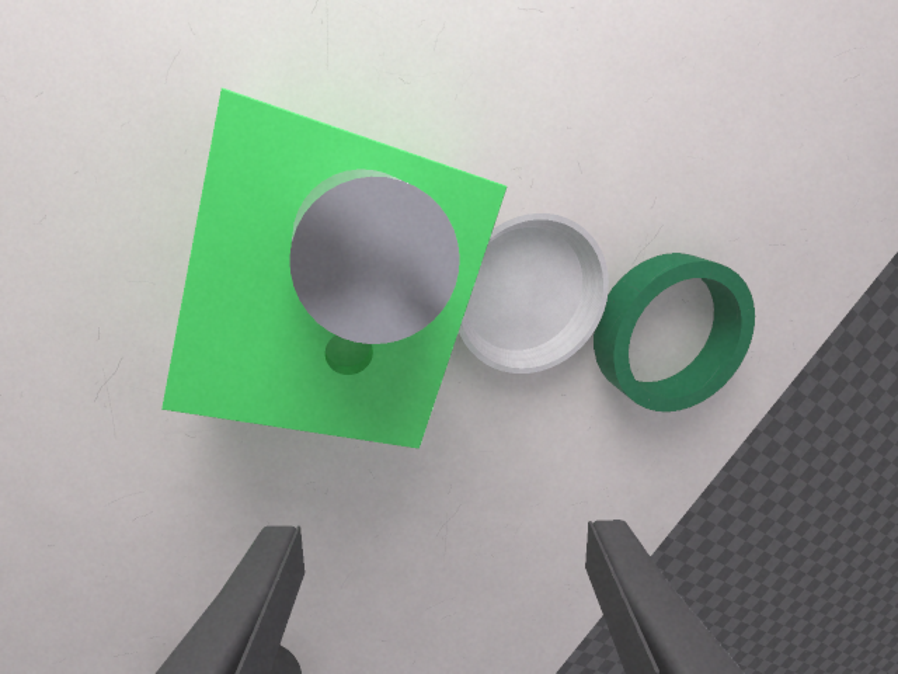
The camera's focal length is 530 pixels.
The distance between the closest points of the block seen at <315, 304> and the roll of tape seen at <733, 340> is 4.4 in.
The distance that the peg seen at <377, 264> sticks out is 1.5 in.
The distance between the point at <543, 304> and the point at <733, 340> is 4.9 in.
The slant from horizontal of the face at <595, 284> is 65 deg.
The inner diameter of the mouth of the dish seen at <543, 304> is 3.3 in.
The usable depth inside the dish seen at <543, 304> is 0.5 in.
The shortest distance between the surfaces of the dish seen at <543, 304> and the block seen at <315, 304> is 0.5 in.
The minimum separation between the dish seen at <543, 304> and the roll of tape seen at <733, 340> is 0.3 in.
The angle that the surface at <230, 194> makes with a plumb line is 90 deg.
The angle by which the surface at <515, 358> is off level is 65 deg.
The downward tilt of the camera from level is 65 deg.
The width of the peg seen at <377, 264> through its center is 2.0 in.
